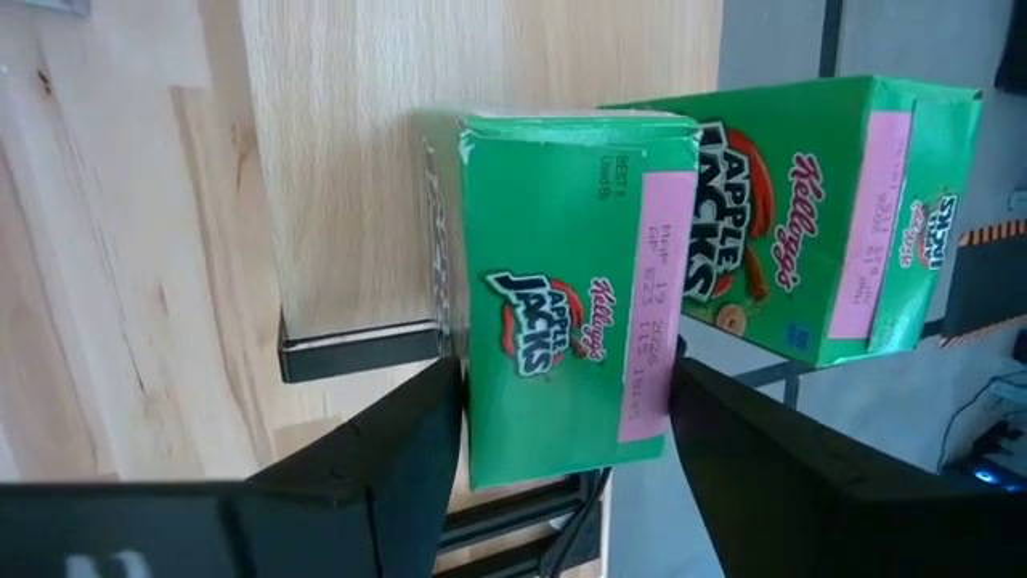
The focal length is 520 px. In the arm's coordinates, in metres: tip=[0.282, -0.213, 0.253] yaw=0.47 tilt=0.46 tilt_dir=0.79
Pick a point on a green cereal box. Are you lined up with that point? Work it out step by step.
Green cereal box: at (562, 289)
Going straight down, the gripper lands at: (570, 380)
Error right in the picture ≈ -0.009 m
Error up in the picture ≈ 0.022 m
Picture right, in the arm's axes = (cos(yaw), sin(yaw)) = (cos(0.47), sin(0.47)) = (0.892, 0.453)
Picture up, in the arm's axes = (-sin(yaw), cos(yaw)) = (-0.453, 0.892)
Move = error right · picture right + error up · picture up = -0.009 · (0.892, 0.453) + 0.022 · (-0.453, 0.892) = (-0.018, 0.016) m
New position = tip + move = (0.282, -0.213) + (-0.018, 0.016) = (0.264, -0.197) m
Length of the move = √((-0.018)² + 0.016²) = 0.024 m
Lined up (within 0.02 m)? 0.024 ≥ 0.02, so no
